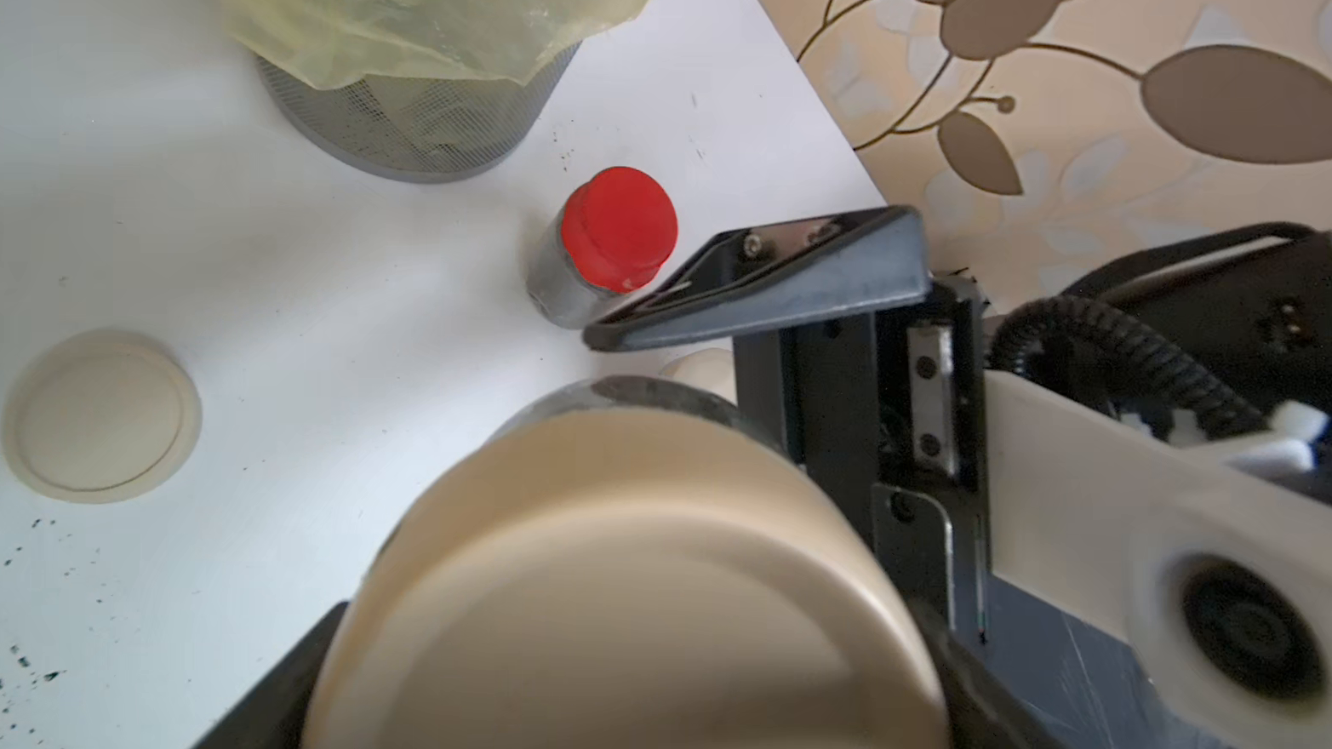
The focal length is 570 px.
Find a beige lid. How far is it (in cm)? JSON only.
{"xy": [100, 424], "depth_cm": 31.3}
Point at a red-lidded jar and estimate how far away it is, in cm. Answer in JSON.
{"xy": [605, 250], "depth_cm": 33.2}
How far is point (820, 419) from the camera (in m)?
0.174
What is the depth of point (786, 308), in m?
0.137
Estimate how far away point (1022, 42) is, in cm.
55.5
